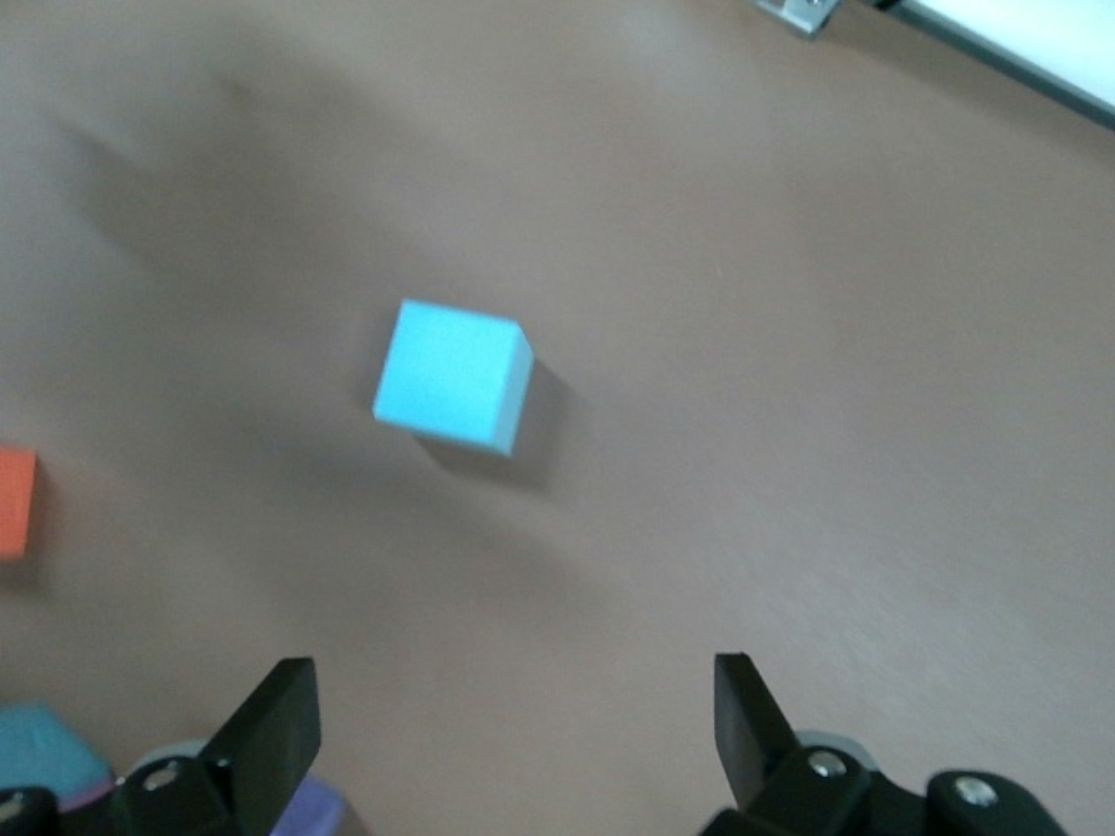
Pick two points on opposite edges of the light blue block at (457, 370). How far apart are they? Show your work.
Actual size ≈ 6.2 cm
Endpoints: (440, 437), (472, 312)
Size in pixels = √((472 − 440)² + (437 − 312)²) = 129 px
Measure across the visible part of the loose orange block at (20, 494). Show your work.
Actual size ≈ 6.4 cm
Endpoints: (20, 448), (20, 558)
Size in pixels = 558 − 448 = 110 px
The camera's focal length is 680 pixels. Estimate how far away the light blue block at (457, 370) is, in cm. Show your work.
Distance = focal length × actual size / size in pixels = 680 × 6.2 / 129 = 32.7 cm
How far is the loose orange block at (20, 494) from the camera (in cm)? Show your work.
Distance = focal length × actual size / size in pixels = 680 × 6.4 / 110 = 39.6 cm
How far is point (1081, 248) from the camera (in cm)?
36.4
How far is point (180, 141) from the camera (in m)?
0.428
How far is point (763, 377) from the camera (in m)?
0.368
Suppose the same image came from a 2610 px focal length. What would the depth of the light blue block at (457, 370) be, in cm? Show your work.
Distance = focal length × actual size / size in pixels = 2610 × 6.2 / 129 = 125.4 cm
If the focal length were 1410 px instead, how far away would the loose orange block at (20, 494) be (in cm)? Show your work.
Distance = focal length × actual size / size in pixels = 1410 × 6.4 / 110 = 82.0 cm
